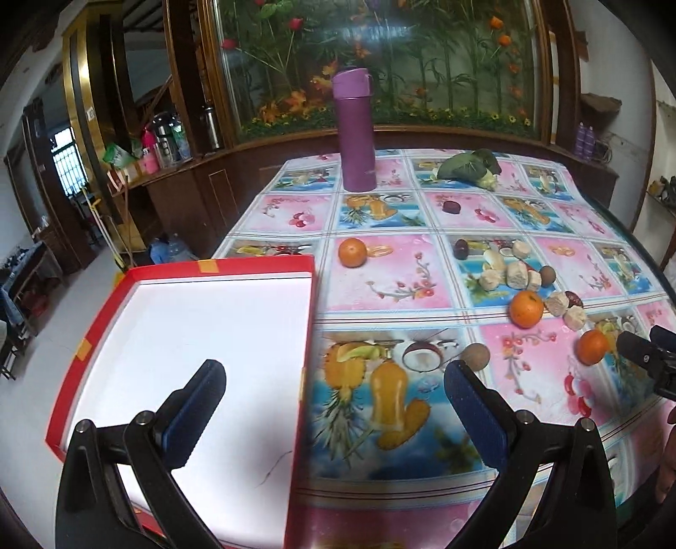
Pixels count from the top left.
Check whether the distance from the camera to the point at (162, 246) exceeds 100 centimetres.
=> yes
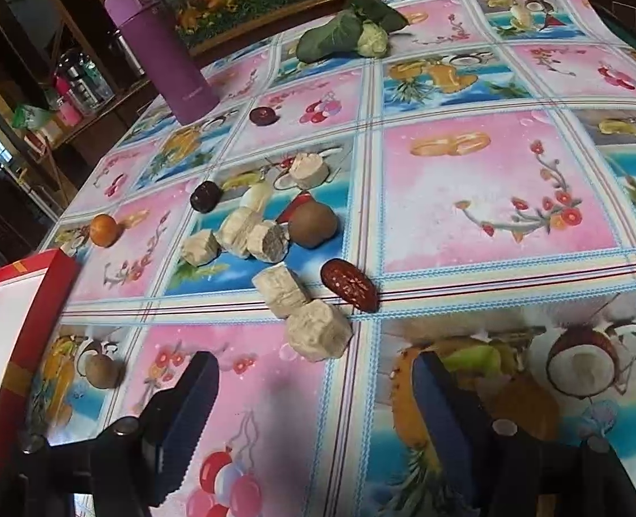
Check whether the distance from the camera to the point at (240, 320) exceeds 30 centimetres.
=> no
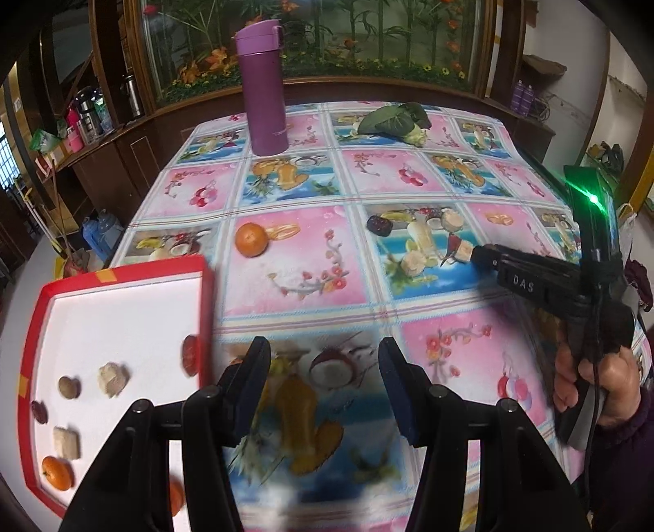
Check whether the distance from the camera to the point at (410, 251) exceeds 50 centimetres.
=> no
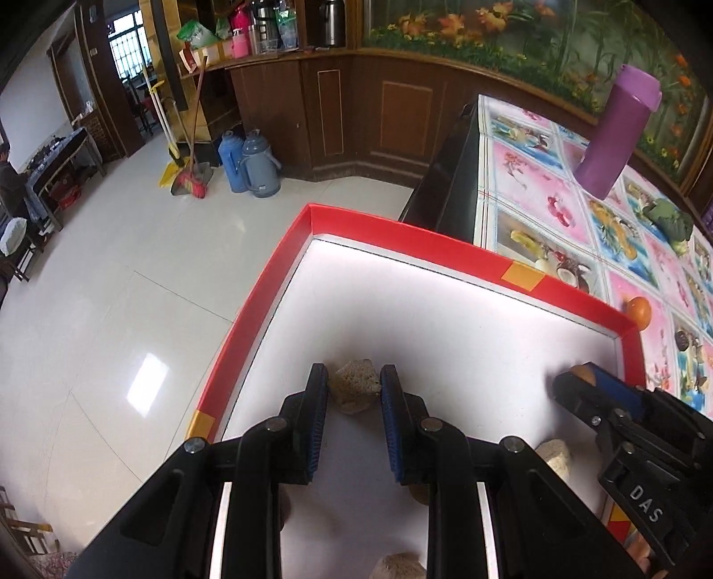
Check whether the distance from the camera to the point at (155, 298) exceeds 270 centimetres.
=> no
